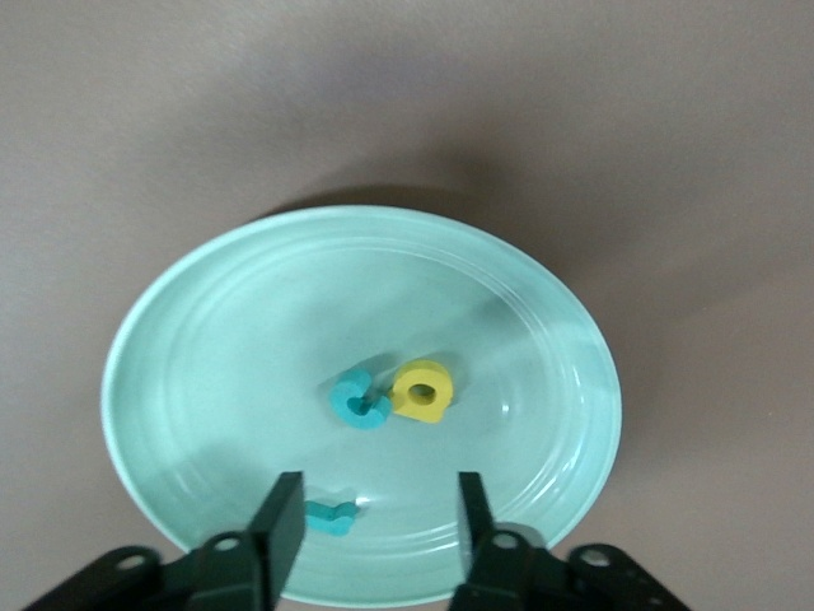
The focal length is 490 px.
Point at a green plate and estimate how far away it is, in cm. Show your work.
Position in the image: (229, 357)
Endpoints: (101, 407), (621, 407)
Span in the image = 621 − 101 = 520 px
True span ≈ 18.9 cm
Distance = focal length × true span ÷ span in the image = 490 × 18.9 ÷ 520 = 17.8 cm
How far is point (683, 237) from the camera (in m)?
0.18
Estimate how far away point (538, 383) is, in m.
0.20
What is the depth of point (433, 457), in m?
0.22
